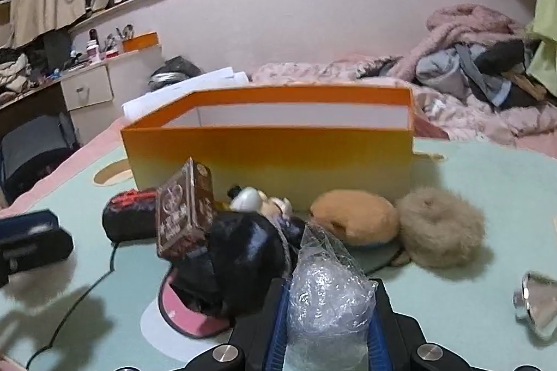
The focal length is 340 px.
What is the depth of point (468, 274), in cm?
18.1
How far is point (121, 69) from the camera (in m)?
1.249
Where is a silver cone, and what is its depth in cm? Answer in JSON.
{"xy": [541, 303], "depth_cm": 13.0}
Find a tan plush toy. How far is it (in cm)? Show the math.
Pixel: (353, 218)
Edge pixels: (310, 216), (399, 220)
Size in the image = √((399 - 310)² + (220 - 216)²) = 89 px
Actual size ≈ 5.1 cm
Depth = focal length · actual size / size in the image = 340 · 5.1 / 89 = 19.5 cm
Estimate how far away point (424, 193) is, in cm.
20.2
